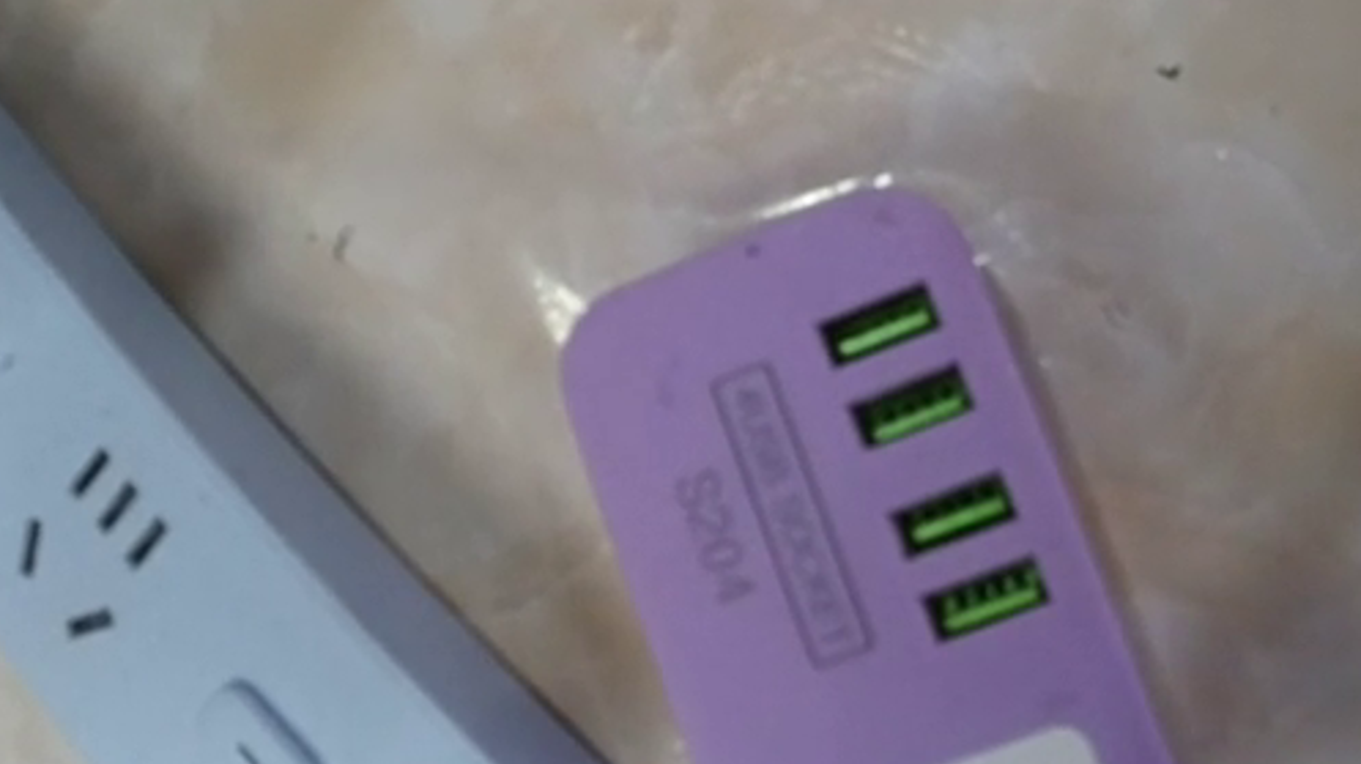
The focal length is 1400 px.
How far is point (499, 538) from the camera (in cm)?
18.4
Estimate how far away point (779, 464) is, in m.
0.149
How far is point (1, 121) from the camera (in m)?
0.198
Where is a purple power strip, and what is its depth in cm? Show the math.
Pixel: (863, 576)
Edges: (658, 651), (1071, 496)
Apparent span = sqrt((1071 - 658)^2 + (651 - 496)^2) = 441 px
Actual span ≈ 4.8 cm
Distance from the camera = focal length * actual span / apparent span = 1400 * 4.8 / 441 = 15.2 cm
